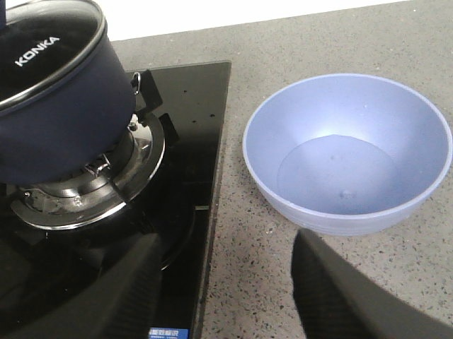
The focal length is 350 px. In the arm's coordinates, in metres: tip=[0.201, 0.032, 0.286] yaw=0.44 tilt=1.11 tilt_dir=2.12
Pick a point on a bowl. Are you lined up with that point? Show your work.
Bowl: at (347, 156)
Spot straight below the gripper: below the image
Gap right in the image ≈ 0.083 m
Gap up in the image ≈ 0.167 m
Image right, in the arm's axes = (cos(yaw), sin(yaw)) = (cos(0.44), sin(0.44)) = (0.905, 0.426)
Image up, in the arm's axes = (-sin(yaw), cos(yaw)) = (-0.426, 0.905)
Move = gap right × image right + gap up × image up = 0.083 × (0.905, 0.426) + 0.167 × (-0.426, 0.905) = (0.004, 0.186) m
Target = tip + move = (0.201, 0.032) + (0.004, 0.186) = (0.205, 0.218) m
Distance to move = √(0.004² + 0.186²) = 0.186 m
Lined up (within 0.02 m)? 0.186 ≥ 0.02, so no
